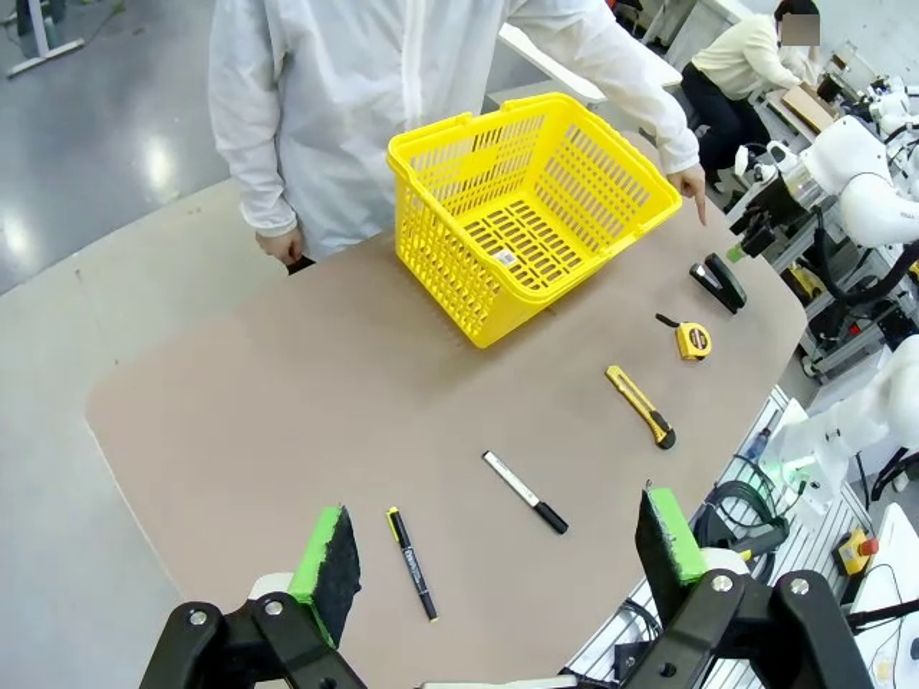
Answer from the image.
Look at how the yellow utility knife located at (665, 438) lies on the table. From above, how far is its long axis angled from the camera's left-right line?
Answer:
roughly 54°
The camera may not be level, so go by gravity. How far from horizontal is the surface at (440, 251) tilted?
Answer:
roughly 82°
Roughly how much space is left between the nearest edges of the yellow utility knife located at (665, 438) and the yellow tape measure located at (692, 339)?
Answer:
roughly 0.121 meters
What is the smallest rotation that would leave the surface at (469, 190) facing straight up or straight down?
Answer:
roughly 82°
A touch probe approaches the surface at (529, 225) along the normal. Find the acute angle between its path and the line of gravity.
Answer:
roughly 1°
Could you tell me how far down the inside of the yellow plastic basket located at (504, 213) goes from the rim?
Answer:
roughly 0.183 meters
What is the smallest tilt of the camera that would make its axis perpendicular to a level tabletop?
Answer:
roughly 33°
